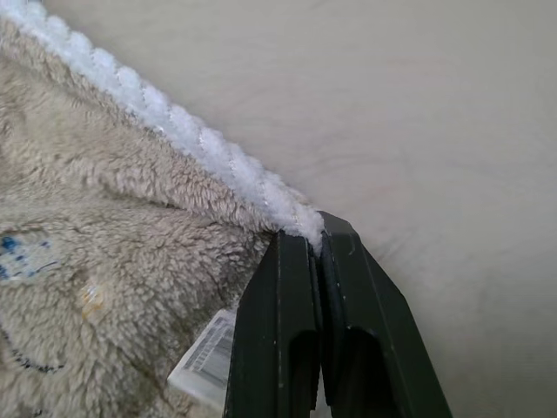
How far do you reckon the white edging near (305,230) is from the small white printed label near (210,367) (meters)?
About 0.038 meters.
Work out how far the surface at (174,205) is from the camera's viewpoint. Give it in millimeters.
About 93 millimeters.
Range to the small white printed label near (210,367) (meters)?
About 0.078 meters.
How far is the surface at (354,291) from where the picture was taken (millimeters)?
About 65 millimeters.
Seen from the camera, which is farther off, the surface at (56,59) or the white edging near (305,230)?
The surface at (56,59).
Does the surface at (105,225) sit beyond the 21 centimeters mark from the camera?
No.
